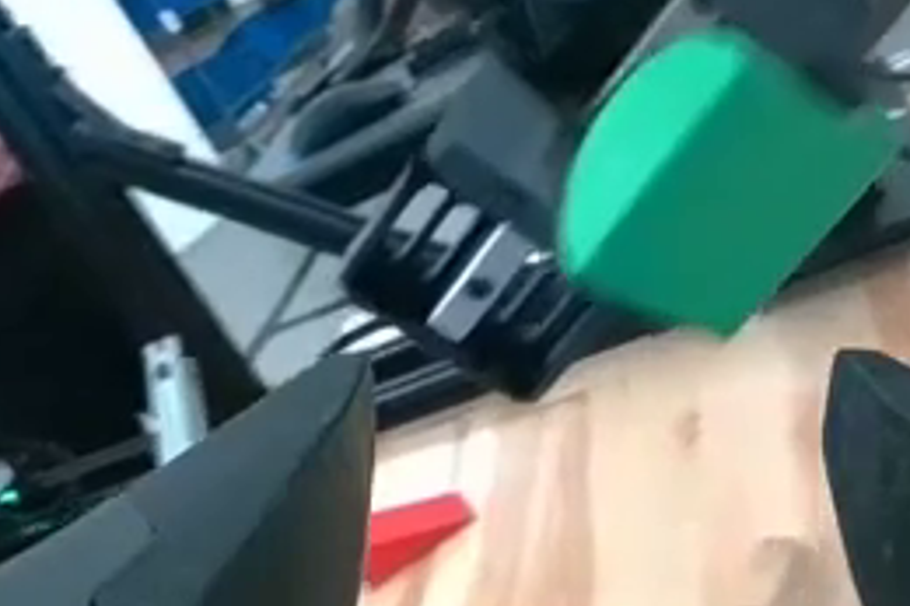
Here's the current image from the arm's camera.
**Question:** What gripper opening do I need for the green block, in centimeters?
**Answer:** In reality, the green block is 4.1cm wide.

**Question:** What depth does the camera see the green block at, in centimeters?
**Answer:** The distance between the lens and the green block is 15.5cm.

